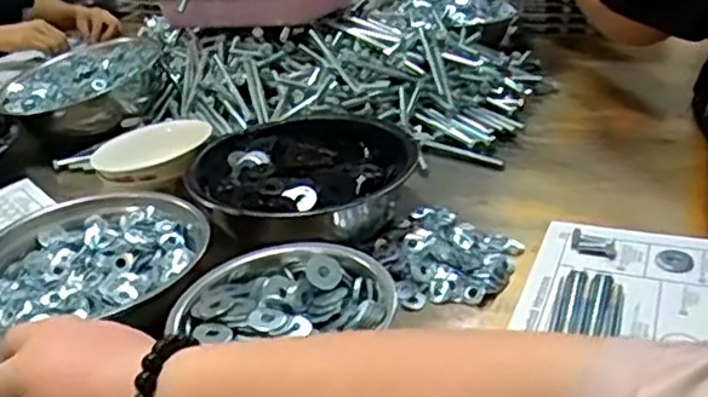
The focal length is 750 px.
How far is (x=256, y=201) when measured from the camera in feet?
2.400

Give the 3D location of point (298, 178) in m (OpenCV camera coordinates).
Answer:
(-0.057, -0.021, 0.770)

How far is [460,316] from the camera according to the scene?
0.660 metres

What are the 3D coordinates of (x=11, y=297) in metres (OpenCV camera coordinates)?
(-0.306, 0.088, 0.656)

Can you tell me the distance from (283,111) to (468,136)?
24.5 centimetres

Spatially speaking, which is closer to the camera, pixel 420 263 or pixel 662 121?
pixel 420 263

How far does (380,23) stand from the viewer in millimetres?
1104

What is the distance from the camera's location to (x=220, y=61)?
106.0 centimetres

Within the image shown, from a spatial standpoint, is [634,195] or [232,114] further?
[232,114]

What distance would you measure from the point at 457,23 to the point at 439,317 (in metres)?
0.691

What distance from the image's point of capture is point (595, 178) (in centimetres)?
87.6

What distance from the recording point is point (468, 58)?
106.1cm

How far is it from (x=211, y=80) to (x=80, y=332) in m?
0.723

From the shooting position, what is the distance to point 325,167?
77.8 centimetres

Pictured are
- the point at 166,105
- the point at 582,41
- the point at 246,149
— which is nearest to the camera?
the point at 246,149

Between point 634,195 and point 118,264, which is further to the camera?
point 634,195

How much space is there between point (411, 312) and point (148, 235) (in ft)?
0.880

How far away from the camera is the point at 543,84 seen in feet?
3.791

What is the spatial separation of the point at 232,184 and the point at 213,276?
0.513 ft

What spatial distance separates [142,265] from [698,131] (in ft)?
2.321

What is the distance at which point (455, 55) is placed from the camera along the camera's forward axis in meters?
1.053

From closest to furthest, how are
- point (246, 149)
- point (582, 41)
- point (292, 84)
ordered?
point (246, 149), point (292, 84), point (582, 41)

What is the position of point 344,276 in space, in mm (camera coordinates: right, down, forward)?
(-8, 64, 614)
